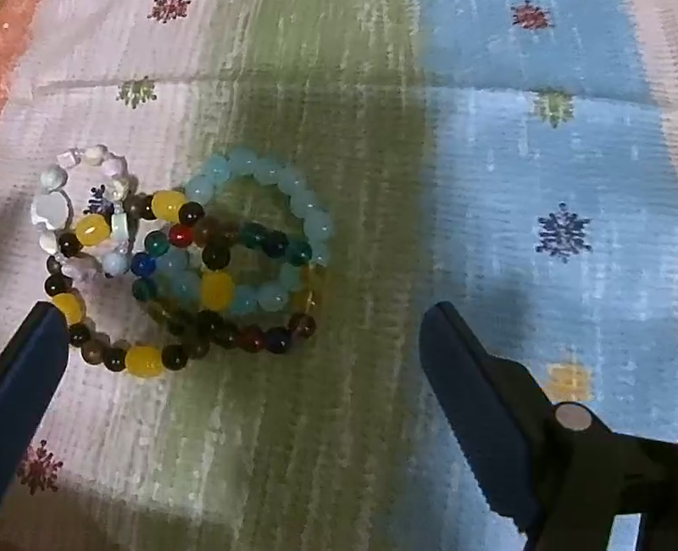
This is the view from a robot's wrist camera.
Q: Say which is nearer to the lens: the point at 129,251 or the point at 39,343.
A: the point at 39,343
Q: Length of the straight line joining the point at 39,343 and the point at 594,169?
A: 8 inches
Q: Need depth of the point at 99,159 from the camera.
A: 8 inches
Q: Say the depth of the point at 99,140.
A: 9 inches
